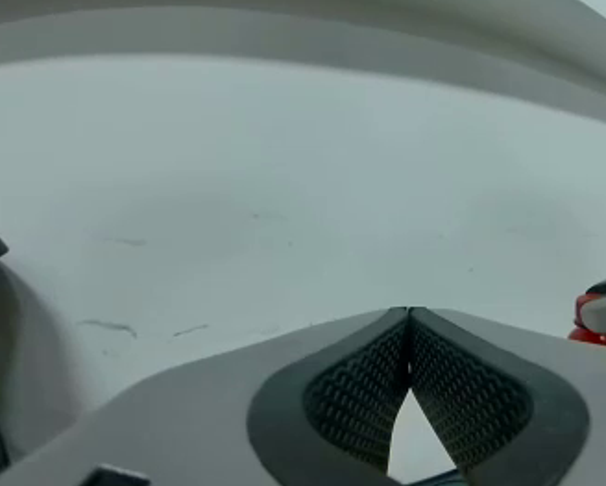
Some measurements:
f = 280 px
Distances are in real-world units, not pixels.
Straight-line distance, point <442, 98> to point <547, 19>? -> About 31 centimeters.
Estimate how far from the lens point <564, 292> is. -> About 34 centimeters.
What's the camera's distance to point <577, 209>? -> About 35 centimeters.
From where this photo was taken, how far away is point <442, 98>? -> About 35 centimeters.
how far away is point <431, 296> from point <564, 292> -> About 26 centimeters.
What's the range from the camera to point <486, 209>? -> About 35 centimeters.
